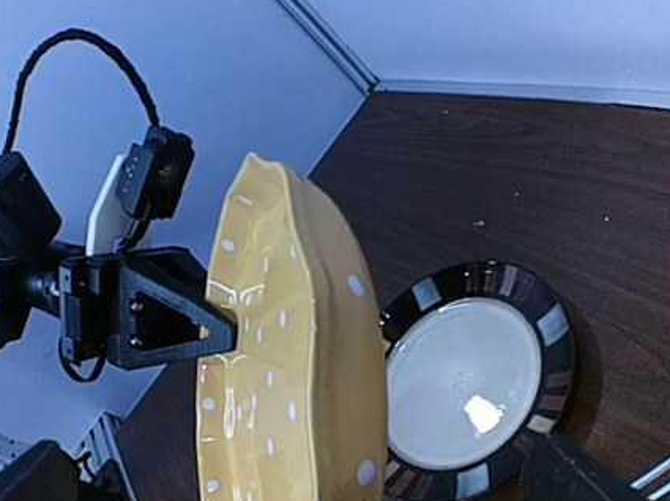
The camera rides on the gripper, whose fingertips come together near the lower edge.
Would the jaws have to travel up or down in the wrist-cam image to be aimed directly at the yellow dotted plate at column 292, row 238? -> Up
from the fingertips, is the black plate at column 506, row 282 under 60cm away
Return a boolean. -> True
What lateral offset separates the black-rimmed plate at column 478, row 333 from the gripper's fingertips? -> 15.9cm to the right
What distance separates the yellow dotted plate at column 292, row 238 from the camera? -> 13.9cm
